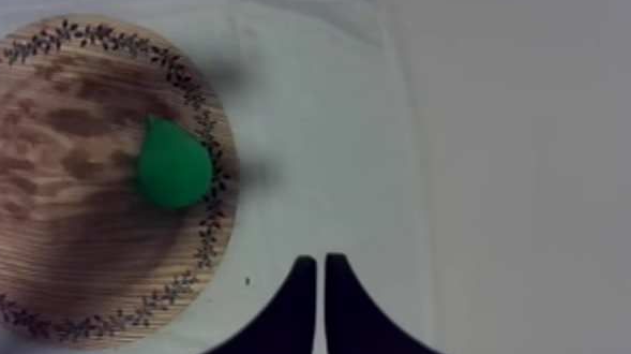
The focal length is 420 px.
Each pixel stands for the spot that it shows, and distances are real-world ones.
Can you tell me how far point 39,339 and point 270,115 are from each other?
31.5 centimetres

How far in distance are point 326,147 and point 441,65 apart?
0.570 feet

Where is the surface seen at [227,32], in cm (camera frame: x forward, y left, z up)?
(39.6, 8.9, 14.5)

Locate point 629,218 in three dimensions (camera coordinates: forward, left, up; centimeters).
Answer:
(31.7, -30.1, -4.1)

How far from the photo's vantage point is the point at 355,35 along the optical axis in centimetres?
46.6

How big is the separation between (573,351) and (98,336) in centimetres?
48.5

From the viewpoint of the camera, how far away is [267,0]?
0.42 m

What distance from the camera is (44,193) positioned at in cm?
31.2

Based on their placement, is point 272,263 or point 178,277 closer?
point 178,277

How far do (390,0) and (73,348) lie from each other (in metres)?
0.52

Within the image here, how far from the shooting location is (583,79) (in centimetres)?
34.1

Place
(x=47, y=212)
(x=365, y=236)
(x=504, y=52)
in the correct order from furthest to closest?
(x=365, y=236) > (x=504, y=52) > (x=47, y=212)

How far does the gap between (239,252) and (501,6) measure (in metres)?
0.38

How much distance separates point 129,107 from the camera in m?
0.35

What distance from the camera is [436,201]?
502 millimetres

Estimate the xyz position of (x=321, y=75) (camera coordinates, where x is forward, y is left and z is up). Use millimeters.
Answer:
(446, -7, 110)

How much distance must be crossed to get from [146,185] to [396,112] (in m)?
0.30

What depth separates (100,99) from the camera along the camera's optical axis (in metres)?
0.34

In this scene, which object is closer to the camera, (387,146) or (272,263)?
(272,263)

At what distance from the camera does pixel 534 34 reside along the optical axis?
37.5 centimetres

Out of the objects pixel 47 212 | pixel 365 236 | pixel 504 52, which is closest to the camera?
pixel 47 212

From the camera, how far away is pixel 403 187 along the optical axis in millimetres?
493

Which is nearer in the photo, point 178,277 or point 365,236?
point 178,277
